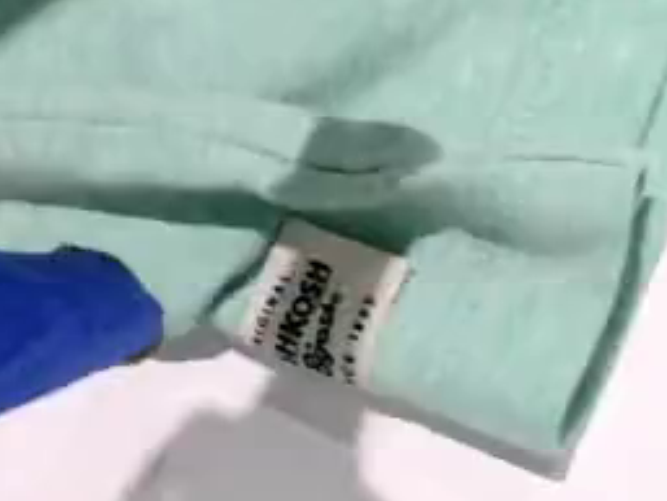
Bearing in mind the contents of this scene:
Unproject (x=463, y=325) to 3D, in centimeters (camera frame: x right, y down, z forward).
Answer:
(1.5, 1.0, 13.1)

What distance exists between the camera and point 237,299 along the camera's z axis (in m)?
0.143

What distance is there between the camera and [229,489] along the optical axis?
0.466 feet

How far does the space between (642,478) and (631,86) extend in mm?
49

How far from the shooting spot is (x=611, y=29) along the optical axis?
0.442 feet

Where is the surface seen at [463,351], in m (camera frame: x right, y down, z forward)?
(0.015, 0.013, 0.130)

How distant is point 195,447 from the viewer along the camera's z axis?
0.146 m

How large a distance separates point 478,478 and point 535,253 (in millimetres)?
30

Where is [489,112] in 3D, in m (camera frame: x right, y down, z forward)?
(0.019, -0.018, 0.139)

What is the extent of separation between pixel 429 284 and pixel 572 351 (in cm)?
1.9

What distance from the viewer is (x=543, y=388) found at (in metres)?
0.127

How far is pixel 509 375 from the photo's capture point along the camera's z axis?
5.04 inches

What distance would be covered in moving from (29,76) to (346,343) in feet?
0.236

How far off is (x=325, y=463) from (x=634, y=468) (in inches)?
1.44

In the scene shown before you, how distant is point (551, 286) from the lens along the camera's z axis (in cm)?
13.1

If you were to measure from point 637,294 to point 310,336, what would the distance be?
0.038 metres

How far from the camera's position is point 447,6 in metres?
0.145

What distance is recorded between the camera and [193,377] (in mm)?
149
